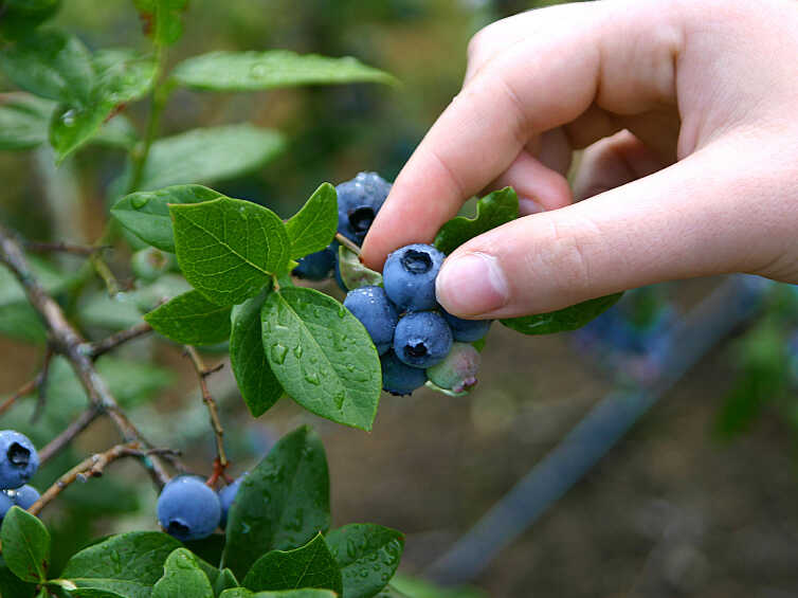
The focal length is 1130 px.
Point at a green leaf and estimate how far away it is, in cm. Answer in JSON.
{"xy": [270, 71], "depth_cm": 26.6}
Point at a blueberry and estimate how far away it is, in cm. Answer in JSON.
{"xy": [360, 204], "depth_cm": 24.3}
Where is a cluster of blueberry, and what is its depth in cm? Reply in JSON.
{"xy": [401, 302], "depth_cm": 21.7}
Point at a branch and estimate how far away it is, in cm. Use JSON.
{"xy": [92, 470], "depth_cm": 21.4}
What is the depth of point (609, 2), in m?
0.269
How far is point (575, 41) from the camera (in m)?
0.270
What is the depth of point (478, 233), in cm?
22.6
